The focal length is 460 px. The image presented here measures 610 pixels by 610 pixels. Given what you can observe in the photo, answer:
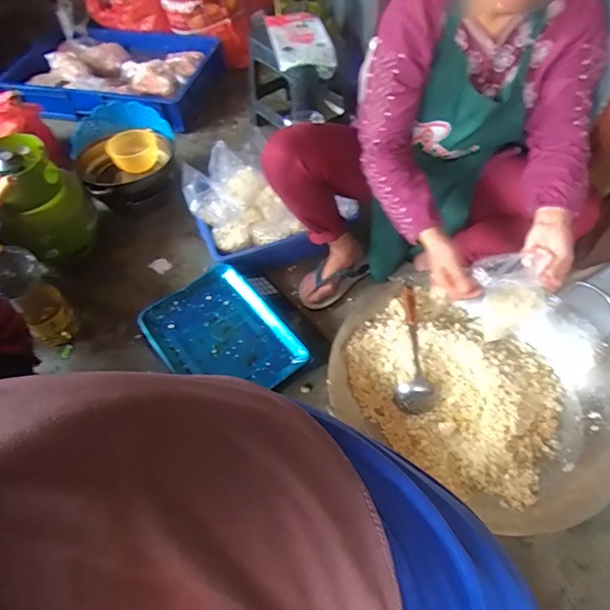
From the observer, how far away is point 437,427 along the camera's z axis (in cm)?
90.9

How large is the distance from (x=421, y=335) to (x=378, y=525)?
2.662 ft

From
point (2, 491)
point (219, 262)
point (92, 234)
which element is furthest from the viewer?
point (92, 234)

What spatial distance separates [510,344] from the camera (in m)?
0.977

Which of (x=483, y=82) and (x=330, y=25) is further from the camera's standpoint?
(x=330, y=25)

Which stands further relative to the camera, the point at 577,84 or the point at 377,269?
the point at 377,269

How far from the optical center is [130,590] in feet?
0.336

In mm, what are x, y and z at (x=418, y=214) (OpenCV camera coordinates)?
(195, -155, 783)

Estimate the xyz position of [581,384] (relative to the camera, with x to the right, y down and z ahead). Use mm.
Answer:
(546, 157, 899)

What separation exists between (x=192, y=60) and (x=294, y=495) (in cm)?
184.7

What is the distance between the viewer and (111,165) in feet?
4.286

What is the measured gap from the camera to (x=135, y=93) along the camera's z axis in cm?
159.8

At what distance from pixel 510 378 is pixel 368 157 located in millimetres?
510

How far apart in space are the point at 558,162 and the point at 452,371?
1.407ft

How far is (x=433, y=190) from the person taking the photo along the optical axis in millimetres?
1012

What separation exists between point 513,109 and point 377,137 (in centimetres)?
24.0

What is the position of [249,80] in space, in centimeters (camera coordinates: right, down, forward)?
(-18.0, -72.8, 147.8)

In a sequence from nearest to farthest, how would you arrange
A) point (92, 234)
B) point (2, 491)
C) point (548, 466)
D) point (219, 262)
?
point (2, 491) → point (548, 466) → point (219, 262) → point (92, 234)

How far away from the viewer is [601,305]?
0.991m

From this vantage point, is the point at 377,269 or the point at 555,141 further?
the point at 377,269

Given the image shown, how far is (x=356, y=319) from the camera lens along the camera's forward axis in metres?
0.979

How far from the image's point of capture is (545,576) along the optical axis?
2.603 feet

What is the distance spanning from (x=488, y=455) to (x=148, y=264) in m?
0.933
